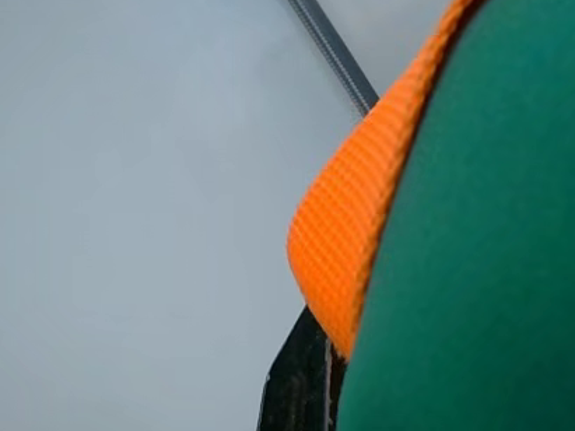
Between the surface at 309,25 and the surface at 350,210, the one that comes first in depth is the surface at 350,210.
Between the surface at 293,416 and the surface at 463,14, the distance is 55 millimeters.
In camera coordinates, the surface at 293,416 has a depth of 72 millimeters.
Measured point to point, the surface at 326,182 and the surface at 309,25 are 772 millimeters apart.
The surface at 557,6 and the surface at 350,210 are 34 millimeters apart.
